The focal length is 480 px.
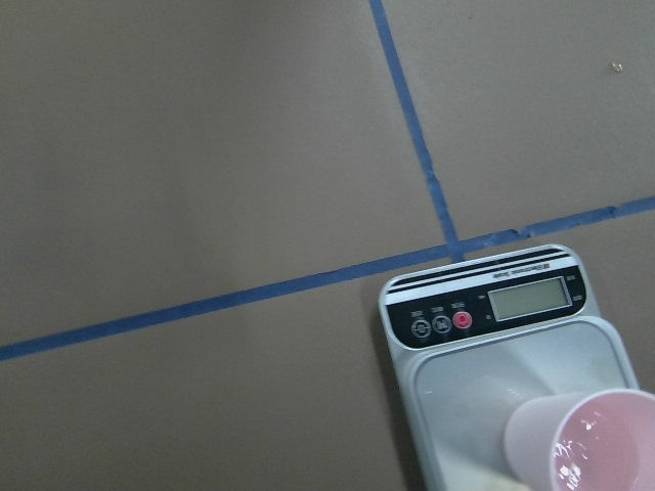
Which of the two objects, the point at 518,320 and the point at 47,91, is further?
the point at 47,91

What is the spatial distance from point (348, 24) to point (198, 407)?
1.056 feet

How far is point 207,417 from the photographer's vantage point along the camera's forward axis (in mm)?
332

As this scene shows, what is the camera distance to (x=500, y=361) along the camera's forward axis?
12.20 inches

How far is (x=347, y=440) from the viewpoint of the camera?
329mm

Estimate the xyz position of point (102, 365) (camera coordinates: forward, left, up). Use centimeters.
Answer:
(33.8, 16.0, -8.3)

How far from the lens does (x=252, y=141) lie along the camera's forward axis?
372 mm

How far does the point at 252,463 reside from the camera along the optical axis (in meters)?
0.33

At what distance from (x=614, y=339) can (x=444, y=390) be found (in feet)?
0.39

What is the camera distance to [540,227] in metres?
0.36

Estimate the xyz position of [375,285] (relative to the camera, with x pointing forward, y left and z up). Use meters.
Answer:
(0.351, -0.035, -0.028)

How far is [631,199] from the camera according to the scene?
0.37 m

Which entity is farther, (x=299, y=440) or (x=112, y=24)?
(x=112, y=24)

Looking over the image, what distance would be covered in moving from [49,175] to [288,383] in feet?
0.79

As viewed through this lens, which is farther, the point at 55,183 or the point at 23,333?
the point at 55,183

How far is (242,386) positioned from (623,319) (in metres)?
0.28

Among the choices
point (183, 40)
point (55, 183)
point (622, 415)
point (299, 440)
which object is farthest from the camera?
point (183, 40)

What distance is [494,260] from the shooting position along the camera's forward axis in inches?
13.27

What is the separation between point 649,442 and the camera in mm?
265

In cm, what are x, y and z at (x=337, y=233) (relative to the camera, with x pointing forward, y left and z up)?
(35.9, -0.7, 1.1)

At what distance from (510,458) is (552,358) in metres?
0.07

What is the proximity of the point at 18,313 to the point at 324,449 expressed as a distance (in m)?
0.24

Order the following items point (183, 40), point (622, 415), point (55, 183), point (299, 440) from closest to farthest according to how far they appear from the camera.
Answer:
point (622, 415)
point (299, 440)
point (55, 183)
point (183, 40)
